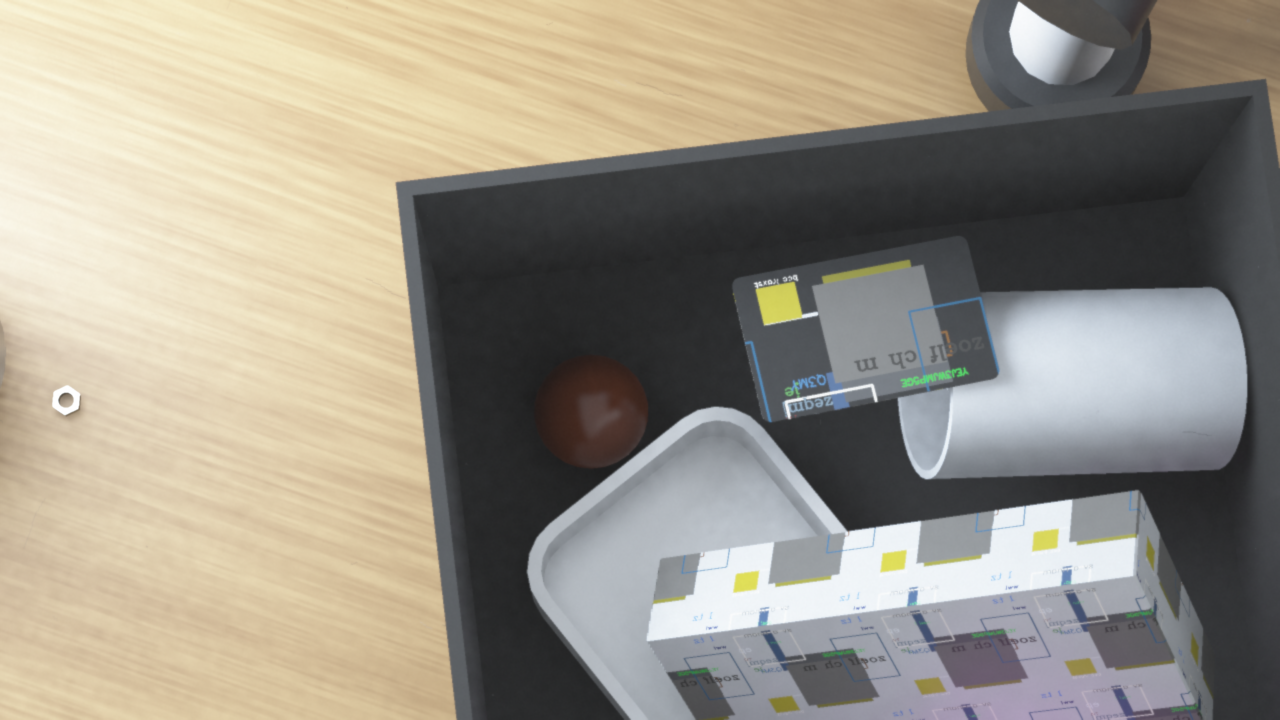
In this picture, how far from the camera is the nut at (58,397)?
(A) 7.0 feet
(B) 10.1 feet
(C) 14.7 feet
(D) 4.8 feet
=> D
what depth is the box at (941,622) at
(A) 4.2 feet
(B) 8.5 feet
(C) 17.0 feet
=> A
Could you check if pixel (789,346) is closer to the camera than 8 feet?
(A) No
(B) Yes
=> B
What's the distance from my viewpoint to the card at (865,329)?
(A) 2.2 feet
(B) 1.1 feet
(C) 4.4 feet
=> C
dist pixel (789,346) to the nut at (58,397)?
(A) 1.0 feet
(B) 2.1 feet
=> A
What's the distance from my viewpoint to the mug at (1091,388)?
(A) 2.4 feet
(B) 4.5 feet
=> B
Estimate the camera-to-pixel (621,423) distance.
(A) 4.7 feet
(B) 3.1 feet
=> A
